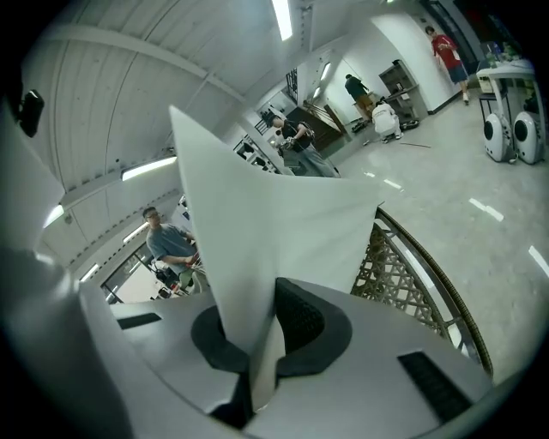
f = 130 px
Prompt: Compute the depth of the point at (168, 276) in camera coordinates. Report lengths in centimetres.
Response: 245

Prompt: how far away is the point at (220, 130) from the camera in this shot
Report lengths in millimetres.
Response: 3066

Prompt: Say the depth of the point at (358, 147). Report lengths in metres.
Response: 2.86

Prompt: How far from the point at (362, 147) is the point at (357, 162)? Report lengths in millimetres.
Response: 891

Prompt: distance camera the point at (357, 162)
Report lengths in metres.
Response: 2.40

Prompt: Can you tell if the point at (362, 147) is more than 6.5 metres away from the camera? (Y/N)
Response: N

